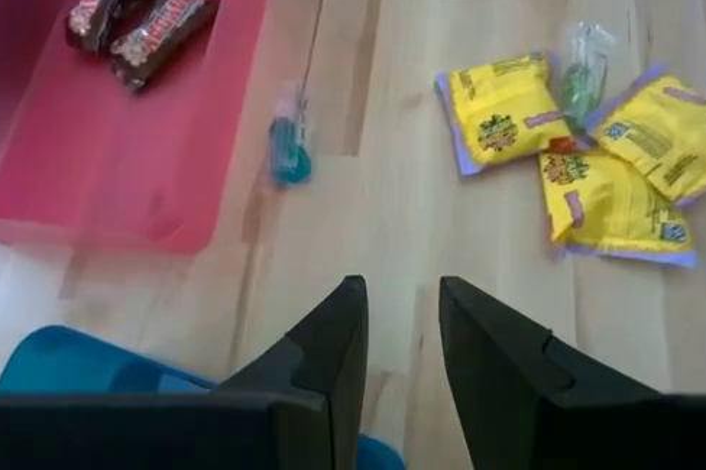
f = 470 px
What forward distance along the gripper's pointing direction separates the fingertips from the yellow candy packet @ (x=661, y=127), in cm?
17.2
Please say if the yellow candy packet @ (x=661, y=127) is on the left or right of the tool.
right
